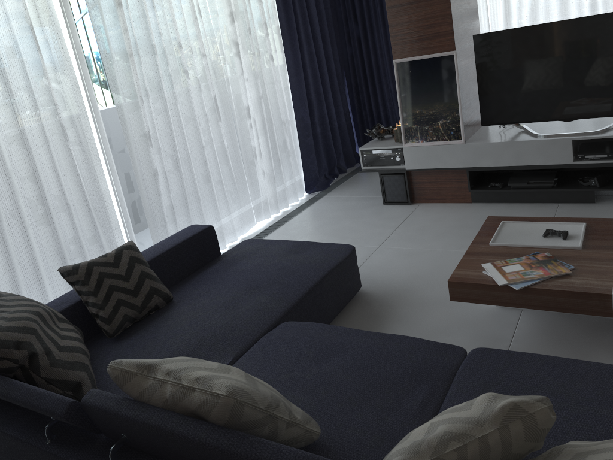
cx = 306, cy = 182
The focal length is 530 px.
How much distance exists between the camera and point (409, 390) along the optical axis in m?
1.74

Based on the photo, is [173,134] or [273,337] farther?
[173,134]

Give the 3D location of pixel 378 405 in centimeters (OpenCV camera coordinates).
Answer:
(23, 71, 169)

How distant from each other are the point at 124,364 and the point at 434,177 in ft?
10.8

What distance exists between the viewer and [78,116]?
3.22 metres

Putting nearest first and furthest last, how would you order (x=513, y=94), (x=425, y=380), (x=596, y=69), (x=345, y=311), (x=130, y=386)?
1. (x=130, y=386)
2. (x=425, y=380)
3. (x=345, y=311)
4. (x=596, y=69)
5. (x=513, y=94)

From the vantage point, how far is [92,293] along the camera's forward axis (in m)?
2.43

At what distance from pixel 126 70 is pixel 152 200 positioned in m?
0.88

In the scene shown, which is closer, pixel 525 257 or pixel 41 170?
pixel 525 257

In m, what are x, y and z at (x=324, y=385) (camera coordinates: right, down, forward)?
(0.06, 0.70, 1.82)

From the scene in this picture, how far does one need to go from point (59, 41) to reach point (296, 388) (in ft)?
8.03

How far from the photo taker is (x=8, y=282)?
2.83 metres

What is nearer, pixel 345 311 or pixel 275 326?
pixel 275 326

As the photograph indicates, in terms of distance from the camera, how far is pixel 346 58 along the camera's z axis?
5.94 meters

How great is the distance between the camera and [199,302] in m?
2.60

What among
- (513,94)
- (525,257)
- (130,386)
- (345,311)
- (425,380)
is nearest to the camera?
(130,386)

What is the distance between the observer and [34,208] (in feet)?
9.78

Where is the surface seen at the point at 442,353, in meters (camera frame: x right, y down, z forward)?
(0.49, 0.62, 1.93)

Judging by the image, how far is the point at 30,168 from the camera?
2921 millimetres

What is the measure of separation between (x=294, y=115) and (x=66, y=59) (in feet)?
7.79

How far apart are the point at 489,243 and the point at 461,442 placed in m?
1.65

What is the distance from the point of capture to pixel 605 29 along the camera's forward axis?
11.6 feet

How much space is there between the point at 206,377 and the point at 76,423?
19.0 inches
